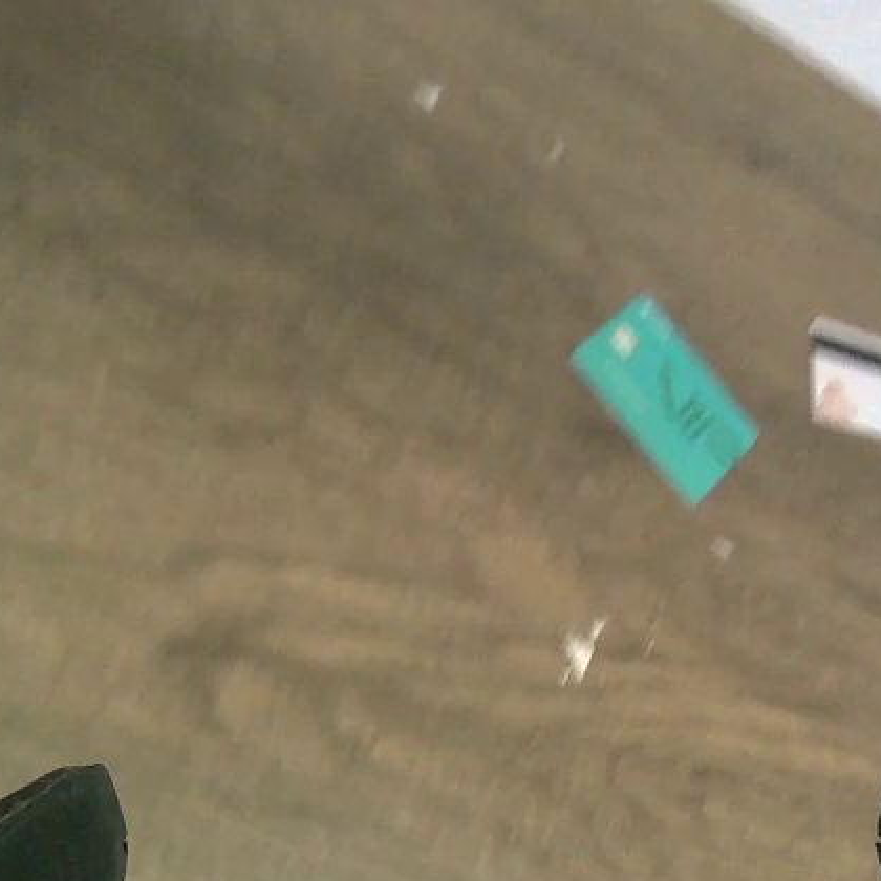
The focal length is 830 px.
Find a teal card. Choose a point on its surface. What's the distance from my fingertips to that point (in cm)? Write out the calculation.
Where the fingertips would meet: at (502, 810), depth ≈ 9.5 cm
Teal card: at (678, 410), depth ≈ 37.1 cm
Forward = object depth - fingertip depth = 37.1 - 9.5 = 27.6 cm
Right of the fingertips ≈ 8.1 cm
Down from the fingertips ≈ -8.0 cm
Total distance = √(forward² + right² + down²) = √(27.6² + 8.1² + (-8.0)²) = 29.9 cm
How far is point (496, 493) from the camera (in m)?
0.33
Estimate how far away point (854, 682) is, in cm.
37.4
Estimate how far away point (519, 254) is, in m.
0.36
